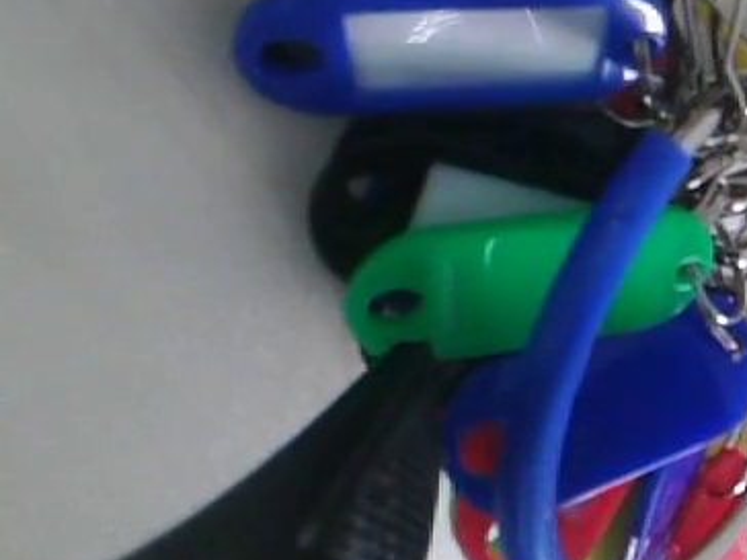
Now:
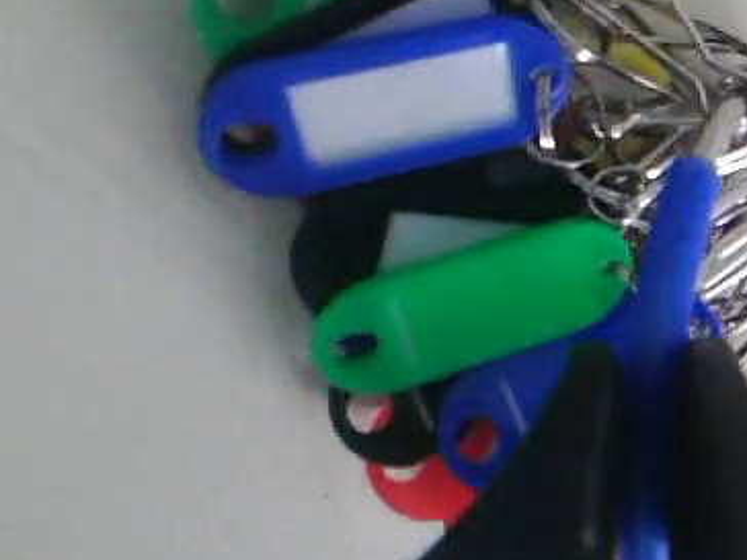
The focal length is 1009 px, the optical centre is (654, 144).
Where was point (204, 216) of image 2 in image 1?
[259, 134]
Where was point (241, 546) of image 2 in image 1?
hidden
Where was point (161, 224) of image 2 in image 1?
[212, 134]
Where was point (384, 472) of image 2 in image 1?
hidden
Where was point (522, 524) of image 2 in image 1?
on the gripper
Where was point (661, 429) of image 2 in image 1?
on the gripper
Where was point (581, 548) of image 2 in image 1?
on the gripper
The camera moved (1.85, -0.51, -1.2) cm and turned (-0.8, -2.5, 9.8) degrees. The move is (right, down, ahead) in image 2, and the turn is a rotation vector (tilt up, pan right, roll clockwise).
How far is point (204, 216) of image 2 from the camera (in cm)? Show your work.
Match in image 1: (259, 134)
Lens distortion: small
With the camera's turn undone = (259, 134) rotated by (0.8, 2.5, -9.8) degrees = (312, 183)
Parallax in x = 312 − 204 = 108 px
Pixels from centre = 312 − 654 = -342 px
Depth = (focal length × move right − pixels from centre × move ahead) / parallax = (1009 × 1.85 − (-342) × (-1.2)) / 108 = (1866.65 − 410.4) / 108 = 1456.25 / 108 = 13.5 cm
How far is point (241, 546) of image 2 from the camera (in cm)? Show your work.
Match in image 1: hidden, so can't triangulate
Depth ≈ 15.9 cm
